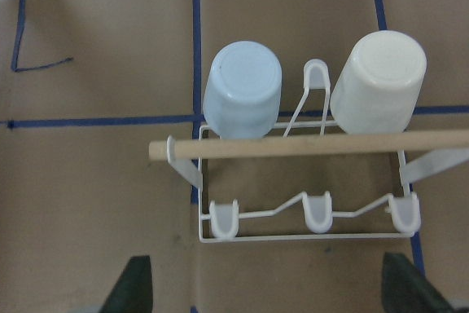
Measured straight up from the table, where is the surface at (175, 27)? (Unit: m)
It's 0.000 m up.
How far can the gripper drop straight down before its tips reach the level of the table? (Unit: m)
I'd estimate 0.262 m.
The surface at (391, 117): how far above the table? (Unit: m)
It's 0.114 m up.
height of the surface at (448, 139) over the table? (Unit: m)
Its height is 0.159 m.
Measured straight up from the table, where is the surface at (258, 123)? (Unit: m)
Its height is 0.128 m.
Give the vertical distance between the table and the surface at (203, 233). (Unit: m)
It's 0.000 m up.
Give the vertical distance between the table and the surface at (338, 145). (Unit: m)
It's 0.169 m up.
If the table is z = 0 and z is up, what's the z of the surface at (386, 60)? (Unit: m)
Its height is 0.149 m.
